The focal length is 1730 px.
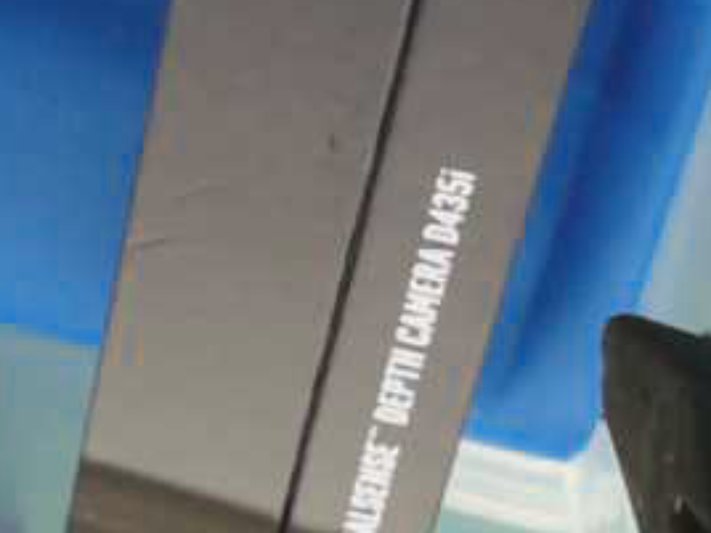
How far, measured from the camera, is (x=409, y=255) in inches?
9.13

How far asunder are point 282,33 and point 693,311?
11.3cm

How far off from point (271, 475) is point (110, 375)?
0.027 meters

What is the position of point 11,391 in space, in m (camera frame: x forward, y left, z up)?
(0.356, 0.071, -0.026)

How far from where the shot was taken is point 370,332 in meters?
0.236

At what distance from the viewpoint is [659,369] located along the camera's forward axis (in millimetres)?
143

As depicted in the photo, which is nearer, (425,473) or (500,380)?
(425,473)

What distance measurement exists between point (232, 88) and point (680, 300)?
116 millimetres

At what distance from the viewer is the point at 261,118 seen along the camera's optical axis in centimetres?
22.7

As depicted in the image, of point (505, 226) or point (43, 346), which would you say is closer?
point (505, 226)

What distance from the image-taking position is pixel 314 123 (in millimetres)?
226

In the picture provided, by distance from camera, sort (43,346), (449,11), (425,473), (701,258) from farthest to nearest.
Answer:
(43,346) > (701,258) > (425,473) > (449,11)

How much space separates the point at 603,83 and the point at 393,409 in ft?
0.312

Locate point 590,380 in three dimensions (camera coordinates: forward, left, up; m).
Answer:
(0.330, -0.045, -0.022)

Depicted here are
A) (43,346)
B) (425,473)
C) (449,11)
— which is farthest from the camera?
(43,346)

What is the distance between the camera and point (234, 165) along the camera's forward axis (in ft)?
0.754

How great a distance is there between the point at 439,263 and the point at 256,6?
4.2cm

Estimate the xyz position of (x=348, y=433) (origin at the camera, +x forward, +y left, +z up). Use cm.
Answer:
(24.2, 0.1, -2.3)

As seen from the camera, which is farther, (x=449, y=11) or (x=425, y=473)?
(x=425, y=473)

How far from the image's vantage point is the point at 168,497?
248mm

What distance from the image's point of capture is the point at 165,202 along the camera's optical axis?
233 millimetres

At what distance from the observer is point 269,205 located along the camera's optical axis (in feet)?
0.758

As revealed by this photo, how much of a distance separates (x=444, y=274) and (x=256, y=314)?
0.087ft
